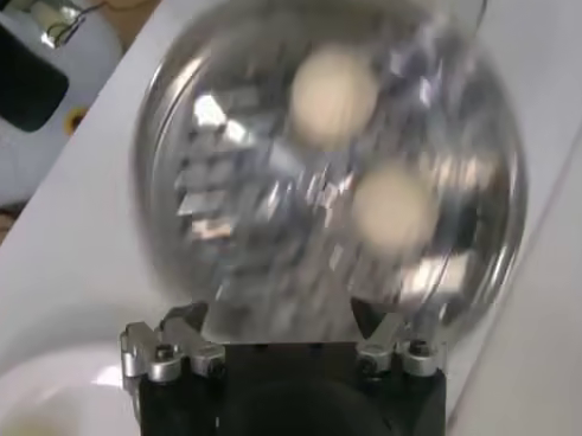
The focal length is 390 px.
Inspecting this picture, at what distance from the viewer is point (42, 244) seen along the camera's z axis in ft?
1.408

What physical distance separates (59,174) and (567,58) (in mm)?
733

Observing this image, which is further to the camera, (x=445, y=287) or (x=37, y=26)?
(x=37, y=26)

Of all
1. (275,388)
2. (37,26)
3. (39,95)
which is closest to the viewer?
(275,388)

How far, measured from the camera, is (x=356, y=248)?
1.135ft

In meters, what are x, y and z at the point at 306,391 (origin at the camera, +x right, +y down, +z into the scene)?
(0.005, 0.061, 0.136)

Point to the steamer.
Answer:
(185, 238)

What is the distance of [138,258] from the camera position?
0.451 metres

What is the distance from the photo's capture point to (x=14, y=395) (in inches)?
15.52

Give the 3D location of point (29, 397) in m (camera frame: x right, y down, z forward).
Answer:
(-0.284, 0.194, 0.401)

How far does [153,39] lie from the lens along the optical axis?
18.57 inches

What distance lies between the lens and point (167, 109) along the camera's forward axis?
28.0 centimetres

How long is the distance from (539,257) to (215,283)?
1.604ft

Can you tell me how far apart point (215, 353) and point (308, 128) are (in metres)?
0.233

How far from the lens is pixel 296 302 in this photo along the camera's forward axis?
1.092 ft

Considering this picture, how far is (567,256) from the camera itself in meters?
0.581

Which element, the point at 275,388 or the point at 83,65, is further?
the point at 83,65

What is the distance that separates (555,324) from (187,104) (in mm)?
579
